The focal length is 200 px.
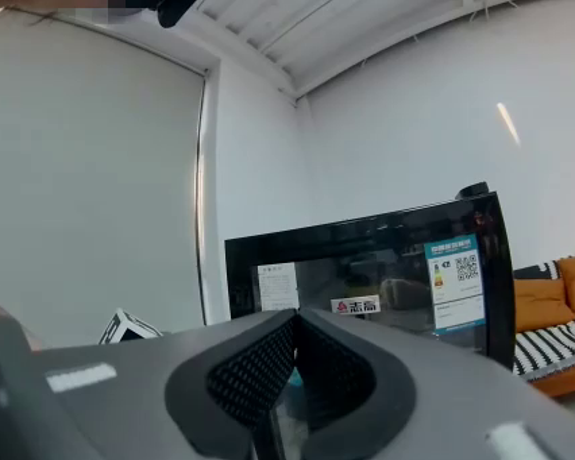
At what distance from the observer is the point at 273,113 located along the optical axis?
191.5 cm

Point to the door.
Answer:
(382,277)

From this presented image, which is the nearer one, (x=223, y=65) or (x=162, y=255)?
(x=162, y=255)

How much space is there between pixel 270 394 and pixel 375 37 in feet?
8.900

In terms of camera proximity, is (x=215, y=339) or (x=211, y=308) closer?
(x=215, y=339)

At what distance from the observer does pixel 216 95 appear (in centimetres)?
142.5

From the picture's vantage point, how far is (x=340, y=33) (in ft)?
5.131

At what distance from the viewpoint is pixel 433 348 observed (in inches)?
2.48

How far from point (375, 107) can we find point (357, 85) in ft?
1.327

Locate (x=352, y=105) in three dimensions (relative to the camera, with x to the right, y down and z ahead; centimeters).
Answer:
(68.7, -131.2, 186.2)

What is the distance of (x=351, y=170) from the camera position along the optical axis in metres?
1.851

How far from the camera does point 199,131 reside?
152.1cm

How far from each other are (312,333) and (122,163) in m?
1.517

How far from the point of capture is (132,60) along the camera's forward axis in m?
1.091

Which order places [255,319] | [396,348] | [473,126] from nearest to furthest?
1. [396,348]
2. [255,319]
3. [473,126]

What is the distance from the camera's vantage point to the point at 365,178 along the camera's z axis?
1.759 metres

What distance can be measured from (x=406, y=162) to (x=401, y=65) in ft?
3.614

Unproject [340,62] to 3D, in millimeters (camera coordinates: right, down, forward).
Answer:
(579, -1858, 1796)
